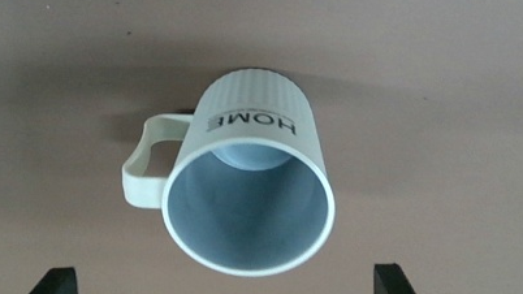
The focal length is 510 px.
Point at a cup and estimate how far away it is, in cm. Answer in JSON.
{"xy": [245, 198], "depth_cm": 31.5}
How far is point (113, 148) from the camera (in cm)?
34.1
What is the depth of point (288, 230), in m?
0.28
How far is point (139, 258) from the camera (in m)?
0.38
